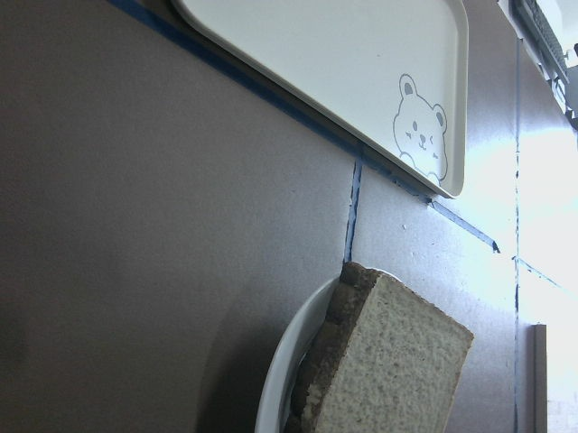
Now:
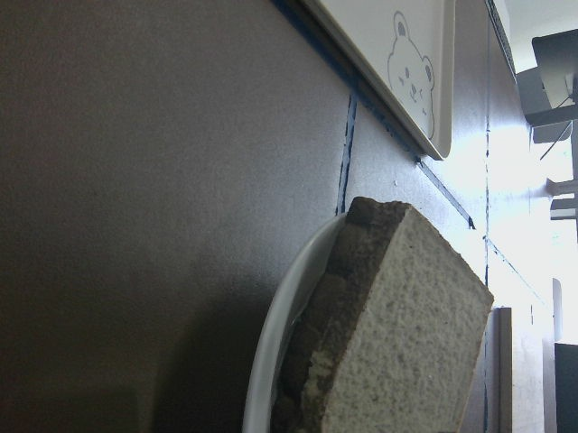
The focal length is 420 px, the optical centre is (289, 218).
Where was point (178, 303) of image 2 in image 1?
[213, 350]
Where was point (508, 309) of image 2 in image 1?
[543, 326]
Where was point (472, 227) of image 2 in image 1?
[497, 251]
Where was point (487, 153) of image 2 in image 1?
[516, 174]
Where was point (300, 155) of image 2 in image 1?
[308, 223]
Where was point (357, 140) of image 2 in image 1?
[363, 198]
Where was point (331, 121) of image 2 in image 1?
[337, 189]
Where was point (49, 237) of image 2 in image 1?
[128, 316]
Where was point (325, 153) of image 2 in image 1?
[332, 217]
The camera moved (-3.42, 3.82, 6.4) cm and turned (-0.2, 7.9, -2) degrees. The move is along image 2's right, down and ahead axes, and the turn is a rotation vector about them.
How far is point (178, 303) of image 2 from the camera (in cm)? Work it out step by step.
Match in image 1: (213, 350)
Lens distortion: small
Without the rotation = (213, 350) rotated by (0.2, -7.9, 2) degrees = (147, 349)
Disparity in y = 349 - 303 = 46 px
Pixels from centre = 349 - 218 = 131 px
Depth = (focal length * move down - pixels from centre * move ahead) / disparity = (420 * 3.82 - 131 * 6.4) / 46 = (1604.4 - 838.4) / 46 = 766 / 46 = 16.7 cm
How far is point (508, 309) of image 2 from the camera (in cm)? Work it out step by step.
Match in image 1: (543, 326)
Lens distortion: small
Without the rotation = (543, 326) rotated by (0.2, -7.9, 2) degrees = (466, 324)
Disparity in x = 466 - 508 = -42 px
Pixels from centre = 466 - 289 = 177 px
Depth = (focal length * move right - pixels from centre * move ahead) / disparity = (420 * (-3.42) - 177 * 6.4) / (-42) = (-1436.4 - 1132.8) / (-42) = -2569.2 / (-42) = 61.2 cm
